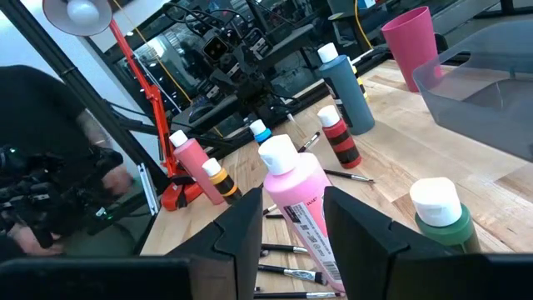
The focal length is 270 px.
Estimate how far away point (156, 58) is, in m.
3.67
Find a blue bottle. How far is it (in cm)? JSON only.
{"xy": [336, 69], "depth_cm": 44.1}
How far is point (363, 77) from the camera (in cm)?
73.2
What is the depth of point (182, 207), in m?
0.65
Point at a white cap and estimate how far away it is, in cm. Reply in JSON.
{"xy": [431, 192], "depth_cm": 17.4}
